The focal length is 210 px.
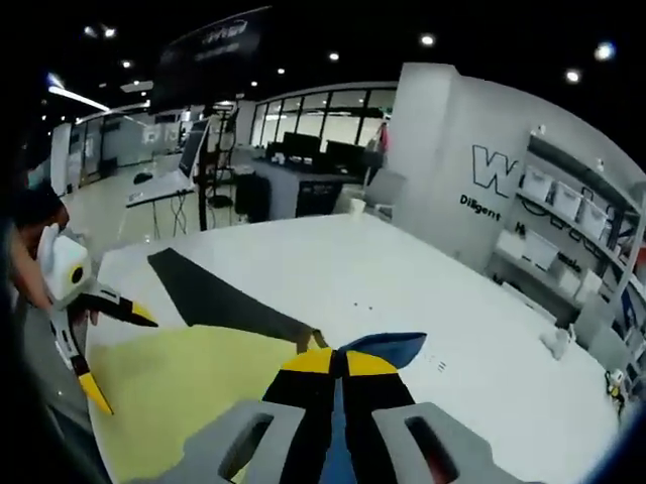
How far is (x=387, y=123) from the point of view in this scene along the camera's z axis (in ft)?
7.49

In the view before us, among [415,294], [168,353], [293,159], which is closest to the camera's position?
[168,353]

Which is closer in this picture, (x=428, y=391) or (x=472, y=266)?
(x=428, y=391)

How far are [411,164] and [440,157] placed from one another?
0.38m

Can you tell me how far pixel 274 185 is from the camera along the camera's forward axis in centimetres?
243.0

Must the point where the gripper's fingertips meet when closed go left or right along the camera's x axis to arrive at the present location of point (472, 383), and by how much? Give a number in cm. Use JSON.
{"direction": "right", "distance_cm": 25.8}

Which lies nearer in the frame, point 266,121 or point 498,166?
point 498,166

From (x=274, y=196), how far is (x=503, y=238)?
8.198 ft

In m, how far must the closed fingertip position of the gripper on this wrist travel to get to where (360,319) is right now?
0.31

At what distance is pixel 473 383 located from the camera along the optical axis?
293mm

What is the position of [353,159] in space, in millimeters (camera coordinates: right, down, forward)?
(280, -1367, 2930)

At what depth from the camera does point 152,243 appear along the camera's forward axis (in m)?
0.47

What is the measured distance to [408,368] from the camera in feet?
1.06

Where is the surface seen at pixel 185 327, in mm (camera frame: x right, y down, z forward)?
(-263, 131, 292)

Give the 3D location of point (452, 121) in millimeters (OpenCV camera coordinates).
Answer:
(1417, -1580, 1926)

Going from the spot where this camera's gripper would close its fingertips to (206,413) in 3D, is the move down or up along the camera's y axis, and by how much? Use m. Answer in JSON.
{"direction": "down", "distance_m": 0.156}

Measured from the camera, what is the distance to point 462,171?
6.686ft

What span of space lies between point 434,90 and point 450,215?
156.4cm

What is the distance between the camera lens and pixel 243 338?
1.030ft

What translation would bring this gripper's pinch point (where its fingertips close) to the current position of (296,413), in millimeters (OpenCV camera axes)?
(-23, -5, -76)

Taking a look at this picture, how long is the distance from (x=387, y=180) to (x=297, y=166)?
1071 mm

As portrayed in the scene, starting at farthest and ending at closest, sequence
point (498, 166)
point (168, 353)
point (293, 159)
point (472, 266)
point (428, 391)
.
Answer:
point (293, 159) > point (472, 266) > point (498, 166) > point (428, 391) > point (168, 353)

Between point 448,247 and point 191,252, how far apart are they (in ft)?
8.42

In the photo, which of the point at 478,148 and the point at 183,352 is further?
the point at 478,148

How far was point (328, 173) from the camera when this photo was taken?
2319 mm

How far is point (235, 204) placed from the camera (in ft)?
8.86

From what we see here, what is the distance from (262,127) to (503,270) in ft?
21.94
